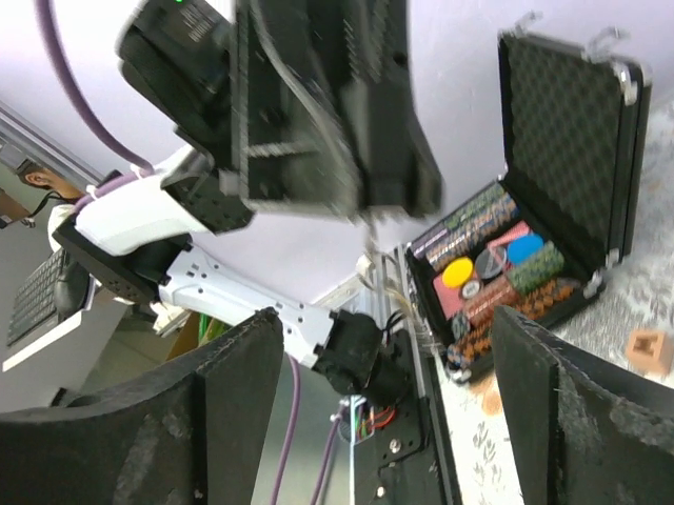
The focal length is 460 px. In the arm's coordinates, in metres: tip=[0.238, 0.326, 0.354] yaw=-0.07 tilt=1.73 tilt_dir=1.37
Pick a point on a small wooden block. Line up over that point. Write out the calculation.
Small wooden block: pixel (649, 346)
Spot straight below the gripper: below the image
Error right in the image ≈ 0.054 m
Error up in the image ≈ 0.172 m
Image right, in the arm's axes = (cos(yaw), sin(yaw)) = (cos(-0.07), sin(-0.07)) = (0.998, -0.070)
Image up, in the arm's axes = (-sin(yaw), cos(yaw)) = (0.070, 0.998)
Move = error right · image right + error up · image up = 0.054 · (0.998, -0.070) + 0.172 · (0.070, 0.998) = (0.066, 0.168) m
New position = tip + move = (0.238, 0.326) + (0.066, 0.168) = (0.304, 0.494) m
Distance to move = √(0.066² + 0.168²) = 0.180 m
Lined up before moving (within 0.02 m)? 0.180 ≥ 0.02, so no
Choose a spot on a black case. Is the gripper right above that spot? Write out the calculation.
Black case: pixel (575, 94)
Spot straight below the gripper: below the image
Error right in the image ≈ 0.122 m
Error up in the image ≈ 0.378 m
Image right, in the arm's axes = (cos(yaw), sin(yaw)) = (cos(-0.07), sin(-0.07)) = (0.998, -0.070)
Image up, in the arm's axes = (-sin(yaw), cos(yaw)) = (0.070, 0.998)
Move = error right · image right + error up · image up = 0.122 · (0.998, -0.070) + 0.378 · (0.070, 0.998) = (0.148, 0.369) m
New position = tip + move = (0.238, 0.326) + (0.148, 0.369) = (0.386, 0.695) m
Distance to move = √(0.148² + 0.369²) = 0.398 m
Lined up (within 0.02 m)? 0.398 ≥ 0.02, so no
